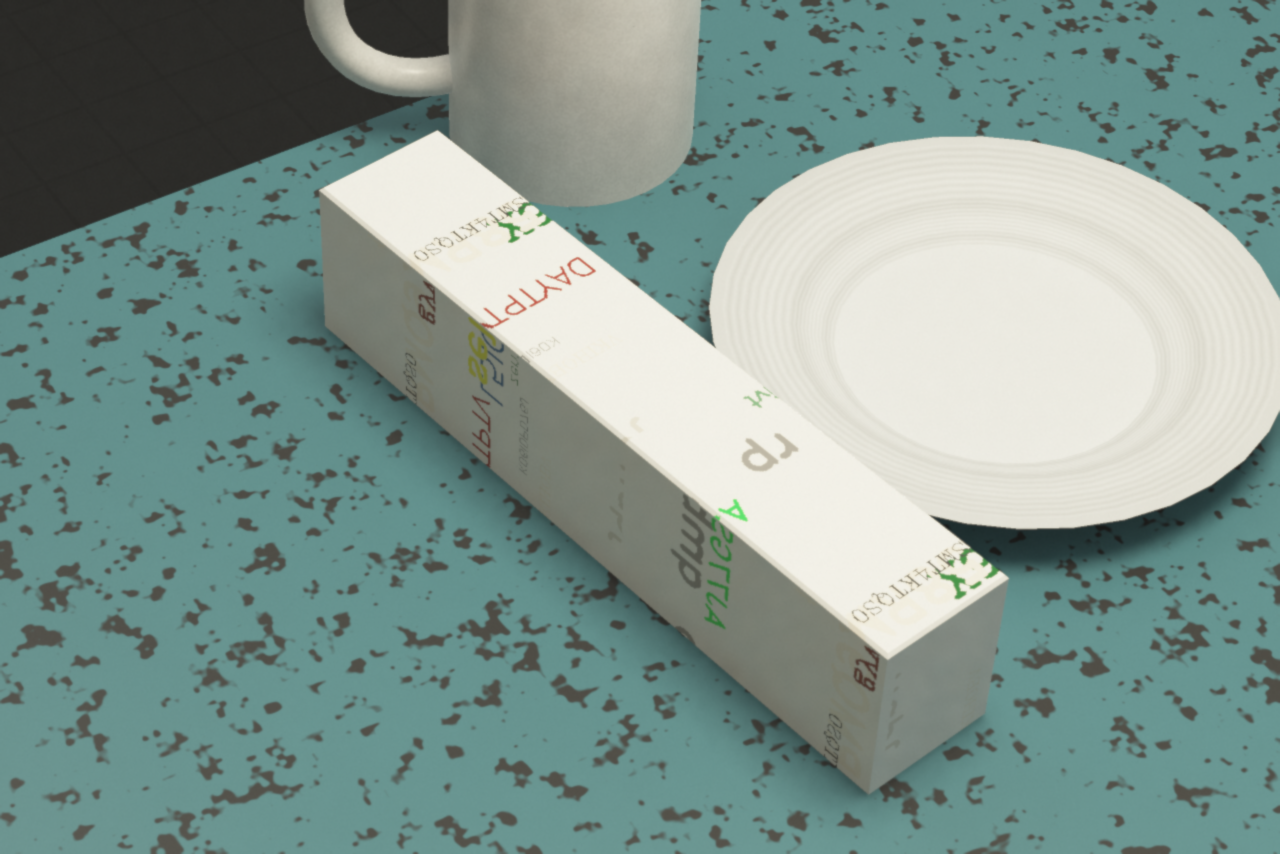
### what depth is the box at pixel (663, 460) at
A: 673 mm
B: 456 mm
A

### What depth would a depth sensor at the camera report for the point at (965, 651)?
A: 658 mm
B: 1254 mm
C: 2386 mm
A

### How far from the camera would you say the plate at pixel (1006, 328) is?
A: 2722 mm
B: 770 mm
C: 409 mm
D: 1447 mm
B

